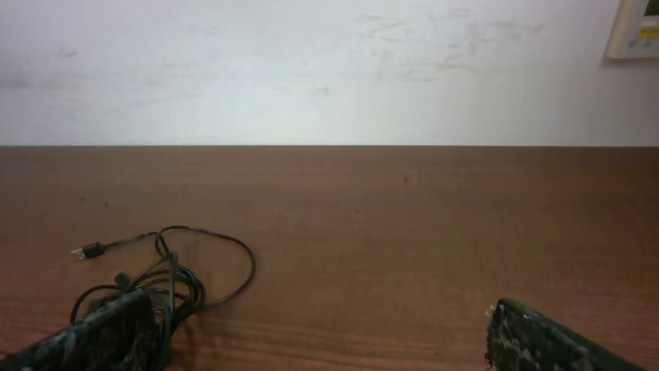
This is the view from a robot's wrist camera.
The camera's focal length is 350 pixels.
Point (172, 267): less than 20 centimeters from camera?
=> no
Tell me how far into the scene point (87, 265) sits, measured from the camera. Measure in centimetres. No need to be exact.
=> 38
How far away from the viewer does the pale panel at (644, 23) sit, in centimetres? No need to be exact.
=> 49
Find the depth of point (413, 74). Measure in centimetres. No need to be exact.
=> 56
How far is the white wall at (307, 64) from me, looking through this camera, in centimetres? No need to be exact.
=> 57
Tell me how far into the scene point (581, 298) sits, measured from the camera. Measure in centimetres. No need to be exact.
=> 31
Would you say point (9, 276) sits under 20 centimeters away from the camera?
=> no
